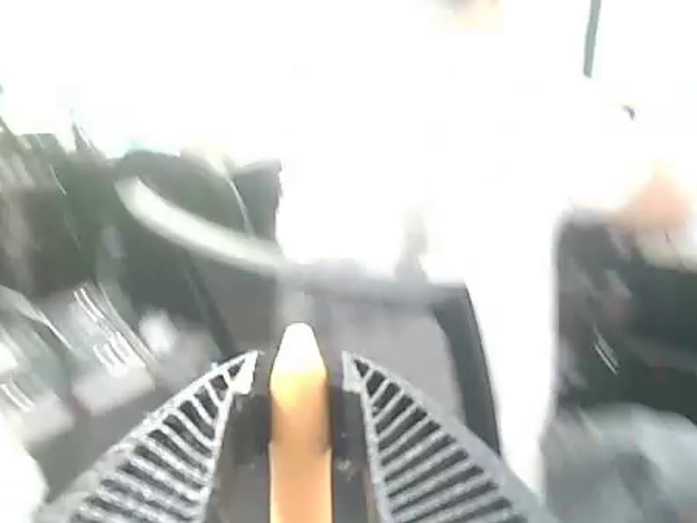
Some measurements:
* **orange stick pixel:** [300, 429]
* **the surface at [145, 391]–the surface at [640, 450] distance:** 26 inches
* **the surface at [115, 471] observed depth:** 4 inches
